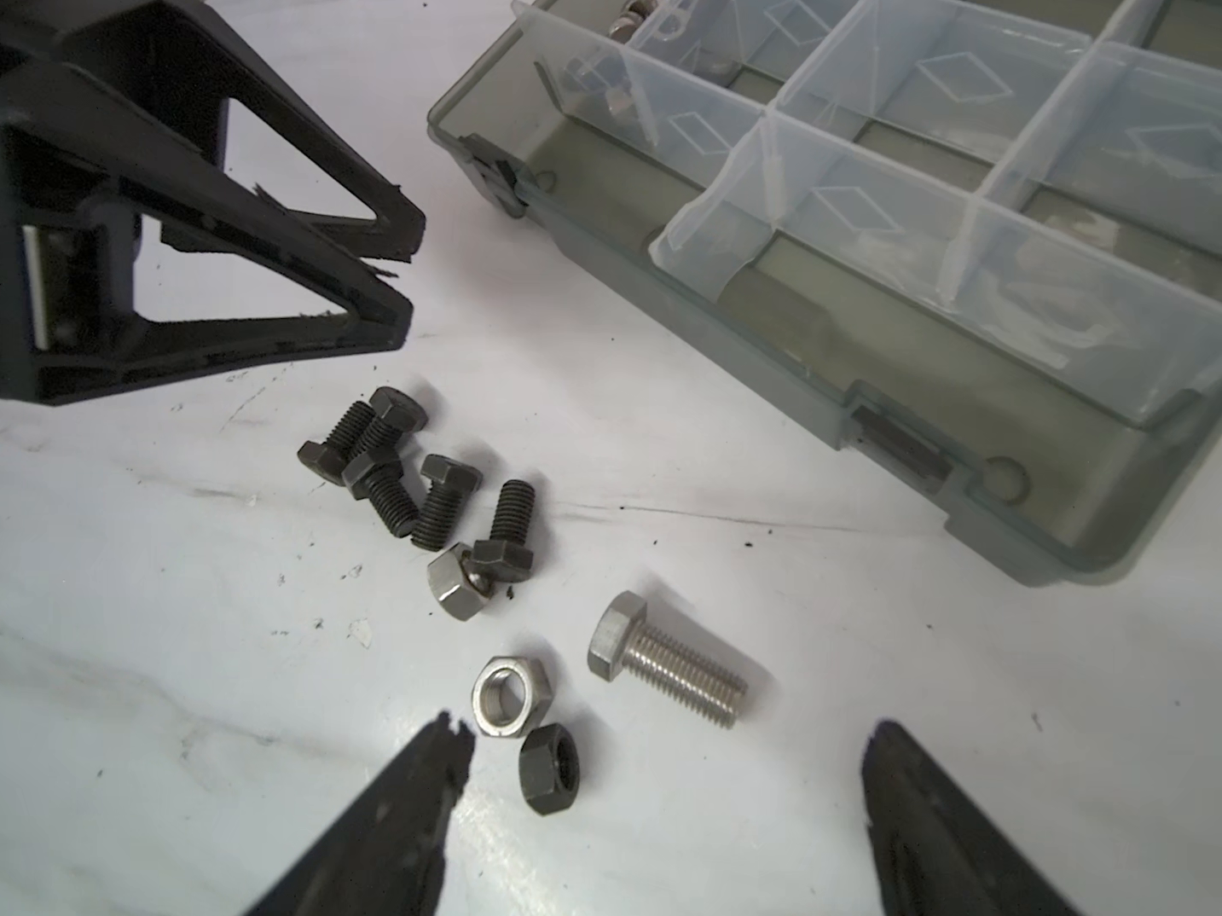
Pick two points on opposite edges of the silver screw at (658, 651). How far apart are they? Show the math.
Physical size ≈ 4.9 cm
Endpoints: (597, 627), (746, 687)
Apparent size = √((746 - 597)² + (687 - 627)²) = 161 px
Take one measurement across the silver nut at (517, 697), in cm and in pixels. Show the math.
Physical size ≈ 2.8 cm
Endpoints: (472, 697), (553, 697)
Apparent size = 553 - 472 = 81 px
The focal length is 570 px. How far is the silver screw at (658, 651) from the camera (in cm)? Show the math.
Depth = focal length · physical size / apparent size = 570 · 4.9 / 161 = 17.3 cm
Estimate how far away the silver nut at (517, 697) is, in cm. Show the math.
Depth = focal length · physical size / apparent size = 570 · 2.8 / 81 = 19.7 cm
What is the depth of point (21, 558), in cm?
30.2
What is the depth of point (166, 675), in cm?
24.9
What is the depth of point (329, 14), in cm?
42.0
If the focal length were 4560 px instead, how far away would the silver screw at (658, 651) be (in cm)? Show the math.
Depth = focal length · physical size / apparent size = 4560 · 4.9 / 161 = 138.8 cm
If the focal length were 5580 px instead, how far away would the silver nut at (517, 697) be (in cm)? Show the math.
Depth = focal length · physical size / apparent size = 5580 · 2.8 / 81 = 192.9 cm
